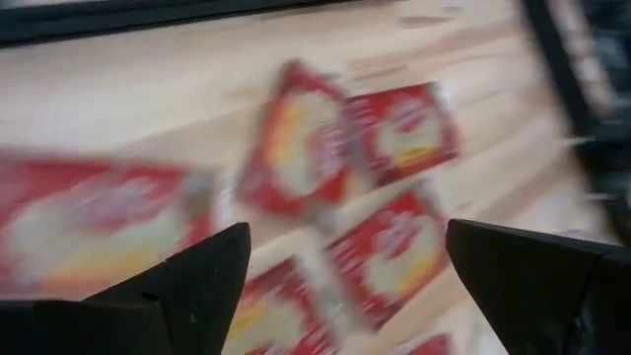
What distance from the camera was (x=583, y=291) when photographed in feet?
0.200

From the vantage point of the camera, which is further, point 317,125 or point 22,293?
point 317,125

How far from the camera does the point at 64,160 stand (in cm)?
24.2

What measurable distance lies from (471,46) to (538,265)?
0.504 m

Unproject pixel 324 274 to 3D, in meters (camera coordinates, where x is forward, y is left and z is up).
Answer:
(0.315, -0.006, -0.093)

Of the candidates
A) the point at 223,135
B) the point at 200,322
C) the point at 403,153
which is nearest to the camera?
the point at 200,322

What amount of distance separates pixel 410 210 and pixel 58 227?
1.094ft

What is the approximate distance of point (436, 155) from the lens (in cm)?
41.2

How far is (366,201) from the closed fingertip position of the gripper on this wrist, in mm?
246

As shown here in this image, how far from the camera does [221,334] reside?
85 millimetres

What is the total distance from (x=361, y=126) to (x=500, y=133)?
253mm

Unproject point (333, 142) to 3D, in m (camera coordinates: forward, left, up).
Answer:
(0.349, -0.017, 0.042)

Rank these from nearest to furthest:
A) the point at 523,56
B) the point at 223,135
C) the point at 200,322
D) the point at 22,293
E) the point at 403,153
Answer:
the point at 200,322, the point at 22,293, the point at 223,135, the point at 403,153, the point at 523,56

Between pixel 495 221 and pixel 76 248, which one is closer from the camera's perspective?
pixel 76 248

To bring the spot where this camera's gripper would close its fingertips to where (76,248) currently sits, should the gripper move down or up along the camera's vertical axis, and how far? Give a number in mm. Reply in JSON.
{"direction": "down", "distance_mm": 32}

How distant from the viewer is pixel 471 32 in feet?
1.603

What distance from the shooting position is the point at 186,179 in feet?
0.914

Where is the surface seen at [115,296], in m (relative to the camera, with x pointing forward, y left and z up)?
(0.062, 0.040, -0.023)

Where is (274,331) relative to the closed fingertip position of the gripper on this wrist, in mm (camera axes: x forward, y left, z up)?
(173, 49, -115)

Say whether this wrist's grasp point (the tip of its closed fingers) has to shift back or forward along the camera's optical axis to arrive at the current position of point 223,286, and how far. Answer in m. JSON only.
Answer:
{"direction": "back", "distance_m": 0.024}

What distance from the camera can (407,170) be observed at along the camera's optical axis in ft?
1.266

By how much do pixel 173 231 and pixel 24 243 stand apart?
3.84 inches

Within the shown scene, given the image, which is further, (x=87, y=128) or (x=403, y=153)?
(x=403, y=153)

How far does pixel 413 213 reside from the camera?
377mm

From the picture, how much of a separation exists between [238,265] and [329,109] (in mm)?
282

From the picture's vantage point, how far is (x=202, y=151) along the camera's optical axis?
289 millimetres

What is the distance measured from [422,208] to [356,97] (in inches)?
6.08
